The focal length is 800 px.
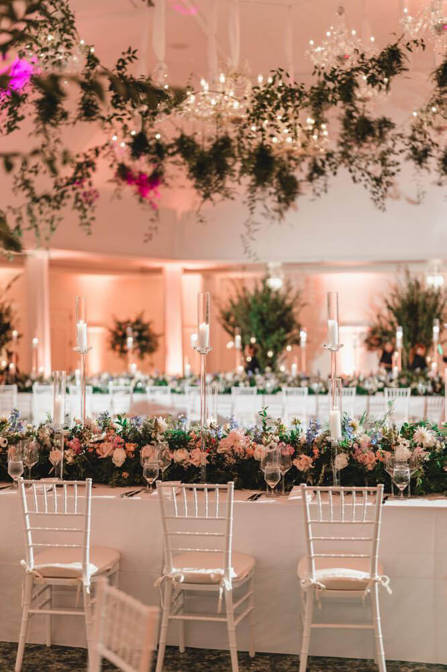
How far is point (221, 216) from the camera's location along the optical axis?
46.5ft

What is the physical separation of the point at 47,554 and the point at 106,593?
7.47 feet

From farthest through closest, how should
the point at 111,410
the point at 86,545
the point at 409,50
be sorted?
the point at 111,410
the point at 409,50
the point at 86,545

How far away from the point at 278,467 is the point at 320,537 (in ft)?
2.58

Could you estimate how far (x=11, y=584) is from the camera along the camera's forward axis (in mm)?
4543

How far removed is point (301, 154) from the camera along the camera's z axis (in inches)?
430

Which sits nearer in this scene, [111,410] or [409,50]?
[409,50]

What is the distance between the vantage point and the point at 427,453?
4461 mm

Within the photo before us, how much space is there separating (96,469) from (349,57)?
600cm

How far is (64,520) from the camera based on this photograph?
455 cm

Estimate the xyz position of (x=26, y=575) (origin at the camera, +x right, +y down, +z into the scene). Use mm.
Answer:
(-974, 1184, 3980)

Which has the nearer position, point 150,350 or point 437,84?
point 437,84

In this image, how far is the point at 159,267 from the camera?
49.8 ft

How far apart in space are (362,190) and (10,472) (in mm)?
10088

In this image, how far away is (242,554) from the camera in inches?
165

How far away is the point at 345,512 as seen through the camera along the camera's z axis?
167 inches

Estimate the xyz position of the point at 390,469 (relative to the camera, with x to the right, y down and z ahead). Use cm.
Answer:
(90, 72, 435)

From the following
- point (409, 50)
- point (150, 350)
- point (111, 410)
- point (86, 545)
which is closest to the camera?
point (86, 545)

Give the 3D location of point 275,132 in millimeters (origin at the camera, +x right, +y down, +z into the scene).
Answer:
(662, -2593, 10242)

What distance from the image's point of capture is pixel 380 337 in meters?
14.0

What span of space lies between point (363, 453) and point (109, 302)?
1324cm

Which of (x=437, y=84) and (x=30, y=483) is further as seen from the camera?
(x=437, y=84)

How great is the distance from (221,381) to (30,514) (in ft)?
21.7
